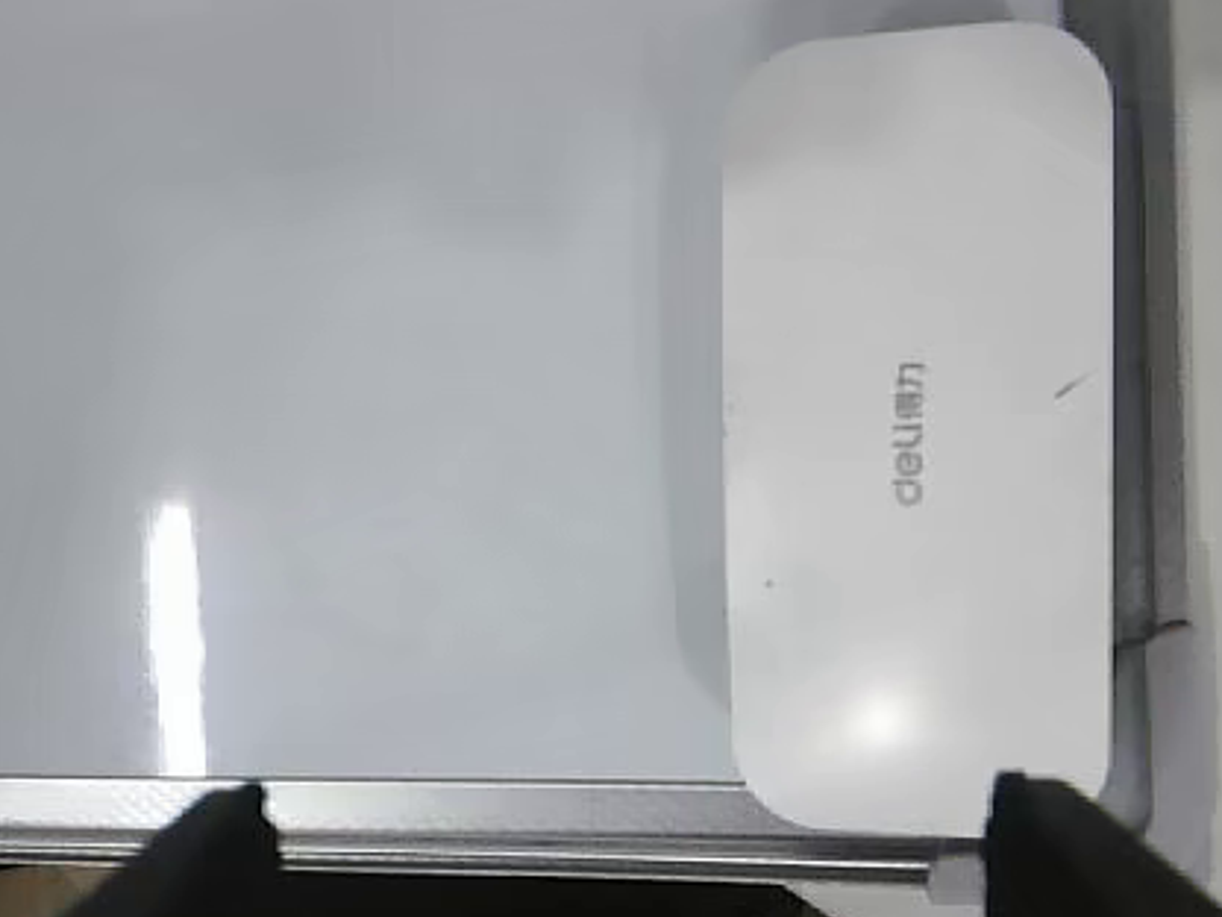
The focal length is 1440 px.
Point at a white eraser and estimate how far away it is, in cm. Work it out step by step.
Location: (926, 421)
Edge pixels: (917, 30), (917, 836)
Span in pixels = 836 - 30 = 806 px
Physical span ~ 13.1 cm
Distance from the camera = focal length * physical span / span in pixels = 1440 * 13.1 / 806 = 23.4 cm
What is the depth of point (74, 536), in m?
0.307
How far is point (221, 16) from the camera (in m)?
0.290
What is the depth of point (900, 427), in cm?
22.9
